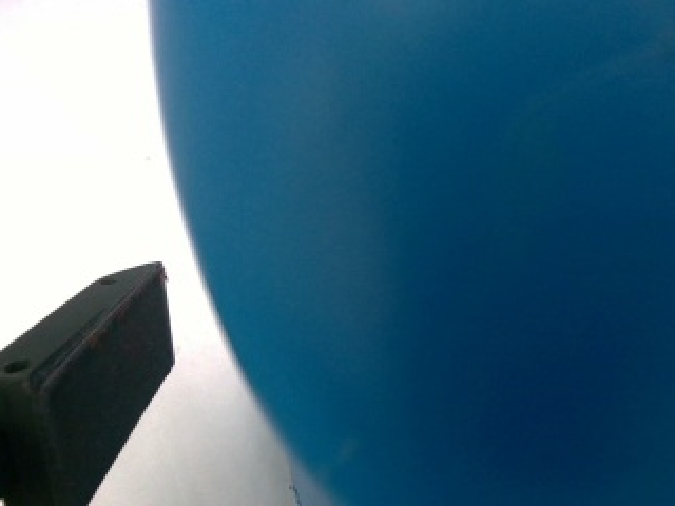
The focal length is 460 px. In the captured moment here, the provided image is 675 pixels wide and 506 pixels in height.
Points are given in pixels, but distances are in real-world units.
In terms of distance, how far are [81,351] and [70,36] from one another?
1.113 ft

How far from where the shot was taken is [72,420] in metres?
0.064

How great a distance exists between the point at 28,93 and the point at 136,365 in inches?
10.93

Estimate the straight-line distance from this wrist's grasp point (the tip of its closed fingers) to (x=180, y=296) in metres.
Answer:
0.115

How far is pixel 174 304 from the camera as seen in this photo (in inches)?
7.66

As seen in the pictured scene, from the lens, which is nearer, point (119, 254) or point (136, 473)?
point (136, 473)

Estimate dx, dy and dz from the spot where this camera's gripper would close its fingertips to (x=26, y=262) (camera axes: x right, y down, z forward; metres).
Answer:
(-0.150, -0.002, 0.094)

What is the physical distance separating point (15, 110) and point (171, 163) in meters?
0.114

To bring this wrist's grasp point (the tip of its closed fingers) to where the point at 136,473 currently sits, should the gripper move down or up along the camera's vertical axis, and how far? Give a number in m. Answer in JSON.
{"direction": "down", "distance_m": 0.068}

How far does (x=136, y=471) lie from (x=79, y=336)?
11.0cm

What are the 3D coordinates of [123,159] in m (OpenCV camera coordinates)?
(-0.116, -0.051, 0.248)

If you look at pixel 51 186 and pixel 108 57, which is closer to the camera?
pixel 51 186

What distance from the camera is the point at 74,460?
6.5 centimetres

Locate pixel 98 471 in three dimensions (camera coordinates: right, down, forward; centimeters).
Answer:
(-3.7, 3.4, 7.1)

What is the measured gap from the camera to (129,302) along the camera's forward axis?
0.080 m

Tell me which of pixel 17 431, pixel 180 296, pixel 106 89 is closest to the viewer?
pixel 17 431

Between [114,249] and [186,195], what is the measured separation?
0.042 meters

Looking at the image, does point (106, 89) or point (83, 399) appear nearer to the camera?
point (83, 399)

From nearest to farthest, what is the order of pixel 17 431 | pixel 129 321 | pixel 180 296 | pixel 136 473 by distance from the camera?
pixel 17 431, pixel 129 321, pixel 136 473, pixel 180 296

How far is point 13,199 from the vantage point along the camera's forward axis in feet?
0.753

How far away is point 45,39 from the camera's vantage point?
0.319m

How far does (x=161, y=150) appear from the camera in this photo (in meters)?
0.252

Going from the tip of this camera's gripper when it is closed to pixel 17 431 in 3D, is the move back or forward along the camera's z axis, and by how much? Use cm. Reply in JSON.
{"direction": "back", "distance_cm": 5.3}

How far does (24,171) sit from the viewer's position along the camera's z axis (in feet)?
0.791

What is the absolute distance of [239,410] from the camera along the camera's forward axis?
6.60 inches

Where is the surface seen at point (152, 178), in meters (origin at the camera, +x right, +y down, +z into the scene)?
(-0.096, -0.039, 0.239)
